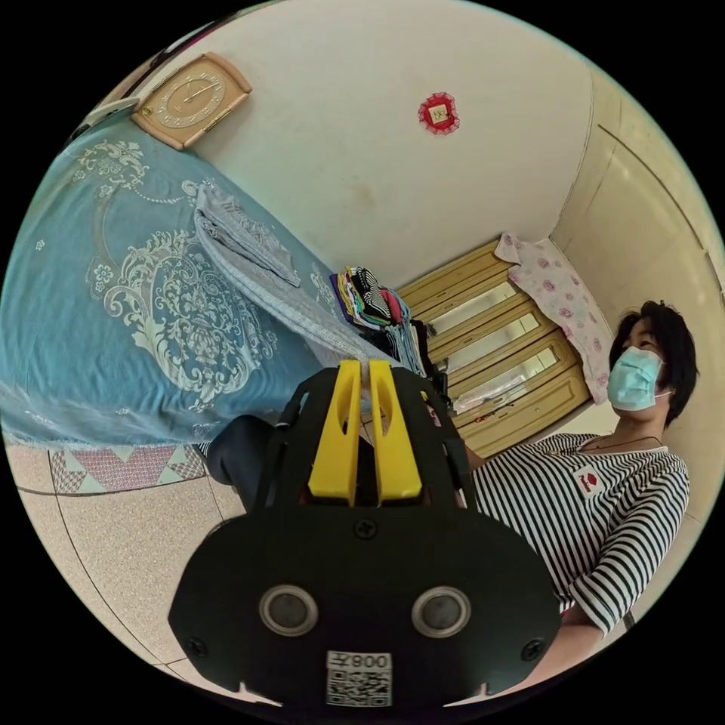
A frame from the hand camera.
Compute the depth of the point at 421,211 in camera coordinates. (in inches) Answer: ~50 in
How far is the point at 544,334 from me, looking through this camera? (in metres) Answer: ~1.54 m
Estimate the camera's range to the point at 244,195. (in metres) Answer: ~0.70 m
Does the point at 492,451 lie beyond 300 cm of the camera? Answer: No
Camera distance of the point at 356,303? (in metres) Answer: ~1.33 m
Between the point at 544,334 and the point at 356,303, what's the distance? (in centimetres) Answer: ~176 cm
